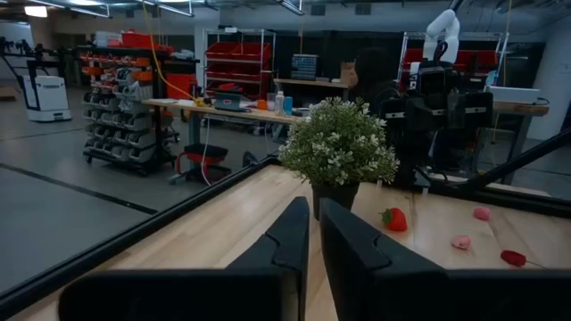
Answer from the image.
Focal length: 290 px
After a left-right flip of the picture, where would the bushy potted plant sit relative to the red fruit located at x=516, y=259: left or right?
right
From the camera's view, which of left or right makes the statement 'the strawberry located at x=393, y=215 lies to the ___ of the red fruit located at x=516, y=259' untrue?
right
If the image were mirrored left to right before planning, on which side, left or right, would the strawberry located at x=393, y=215 appear?
left
